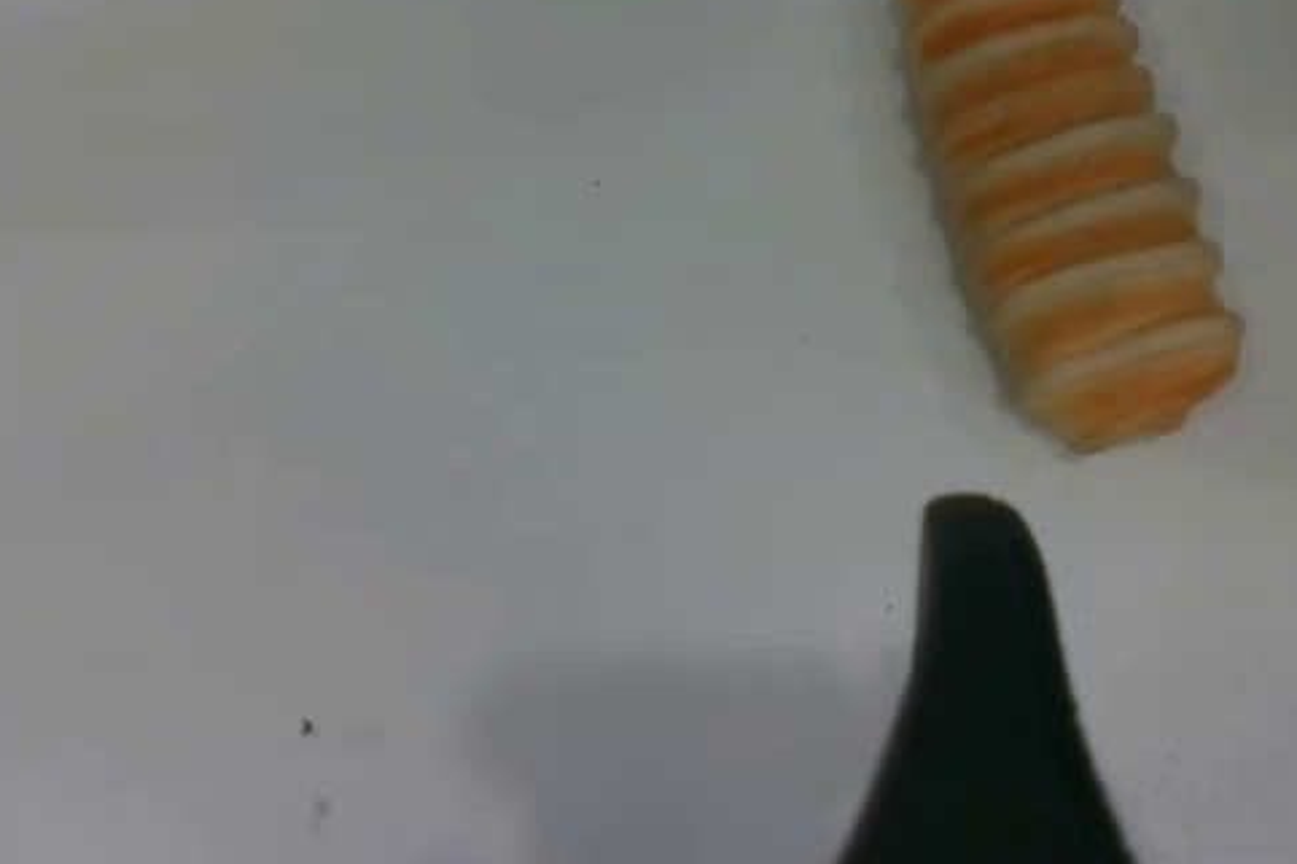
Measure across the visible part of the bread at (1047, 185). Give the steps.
True size: about 6.0 cm
Opposite edges: (949, 218), (1171, 144)
Apparent size = sqrt((1171 - 949)^2 + (218 - 144)^2) = 234 px
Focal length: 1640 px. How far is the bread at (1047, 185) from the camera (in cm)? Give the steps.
Depth = focal length * true size / apparent size = 1640 * 6.0 / 234 = 42.1 cm
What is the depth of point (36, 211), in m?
0.473
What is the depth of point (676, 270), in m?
0.464
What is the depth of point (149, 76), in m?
0.484
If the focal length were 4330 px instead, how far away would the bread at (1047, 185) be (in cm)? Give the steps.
Depth = focal length * true size / apparent size = 4330 * 6.0 / 234 = 111.0 cm
